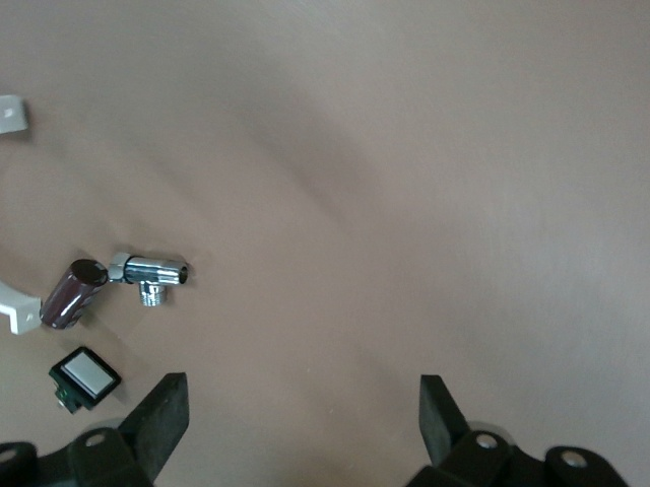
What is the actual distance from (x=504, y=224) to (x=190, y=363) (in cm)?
28.0

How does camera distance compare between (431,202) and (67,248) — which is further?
(67,248)

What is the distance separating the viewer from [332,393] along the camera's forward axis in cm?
32.8

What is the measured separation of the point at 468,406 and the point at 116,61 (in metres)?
0.371

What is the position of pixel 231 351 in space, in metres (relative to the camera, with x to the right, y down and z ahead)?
(-0.083, 0.088, 0.335)

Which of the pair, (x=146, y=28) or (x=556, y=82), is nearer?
(x=556, y=82)

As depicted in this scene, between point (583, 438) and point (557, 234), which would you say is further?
point (583, 438)

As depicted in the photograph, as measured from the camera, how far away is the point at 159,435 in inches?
4.96

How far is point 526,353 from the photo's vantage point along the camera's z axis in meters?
0.287

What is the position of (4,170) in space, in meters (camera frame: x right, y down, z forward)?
(-0.271, -0.064, 0.326)

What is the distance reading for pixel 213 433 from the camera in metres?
0.365

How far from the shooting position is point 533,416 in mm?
300

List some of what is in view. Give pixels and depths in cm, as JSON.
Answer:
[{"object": "chrome fitting", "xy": [151, 274], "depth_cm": 30.6}]

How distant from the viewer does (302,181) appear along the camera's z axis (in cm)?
28.2

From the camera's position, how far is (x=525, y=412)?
0.300 meters

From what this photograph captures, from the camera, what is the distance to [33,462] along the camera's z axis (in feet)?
0.324

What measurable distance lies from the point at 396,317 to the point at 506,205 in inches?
4.37

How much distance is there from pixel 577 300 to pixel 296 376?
22.0 cm
